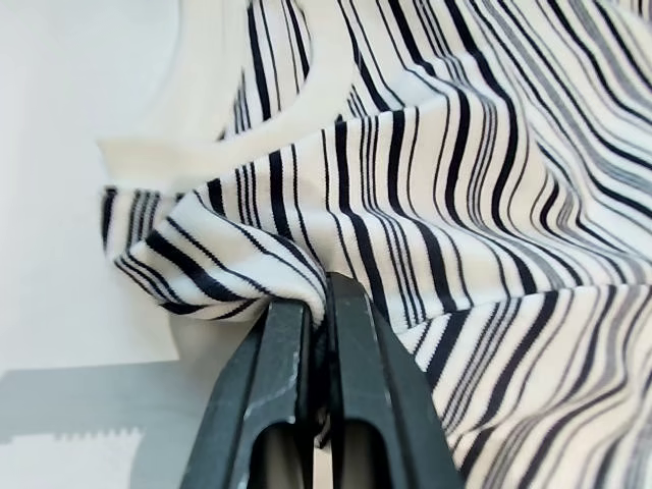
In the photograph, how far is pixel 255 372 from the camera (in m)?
0.060

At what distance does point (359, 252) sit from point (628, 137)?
166mm

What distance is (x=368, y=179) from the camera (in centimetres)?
11.2

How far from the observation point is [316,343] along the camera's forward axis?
72 millimetres

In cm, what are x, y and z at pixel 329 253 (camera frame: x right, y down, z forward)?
(0.2, -0.3, 9.6)

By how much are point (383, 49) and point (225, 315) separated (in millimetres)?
132

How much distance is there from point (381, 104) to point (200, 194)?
0.081m

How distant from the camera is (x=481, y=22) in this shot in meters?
0.151

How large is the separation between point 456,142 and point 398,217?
41 mm

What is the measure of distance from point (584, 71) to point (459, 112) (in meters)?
0.104

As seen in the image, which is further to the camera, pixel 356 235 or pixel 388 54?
pixel 388 54

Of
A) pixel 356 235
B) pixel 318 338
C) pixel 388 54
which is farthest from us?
pixel 388 54

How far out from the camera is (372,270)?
0.322 feet

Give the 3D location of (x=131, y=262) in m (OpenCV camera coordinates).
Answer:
(-0.055, 0.000, 0.089)

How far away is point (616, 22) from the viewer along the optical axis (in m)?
0.166

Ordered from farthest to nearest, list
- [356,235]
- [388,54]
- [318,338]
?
1. [388,54]
2. [356,235]
3. [318,338]

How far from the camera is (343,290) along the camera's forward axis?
75 millimetres

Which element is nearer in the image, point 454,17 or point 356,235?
point 356,235

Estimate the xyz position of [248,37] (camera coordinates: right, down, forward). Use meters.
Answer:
(-0.031, -0.091, 0.125)

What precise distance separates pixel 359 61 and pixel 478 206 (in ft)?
0.258

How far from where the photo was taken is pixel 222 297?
0.077 m

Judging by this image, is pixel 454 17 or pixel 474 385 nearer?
pixel 474 385

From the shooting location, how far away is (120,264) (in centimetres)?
9.1
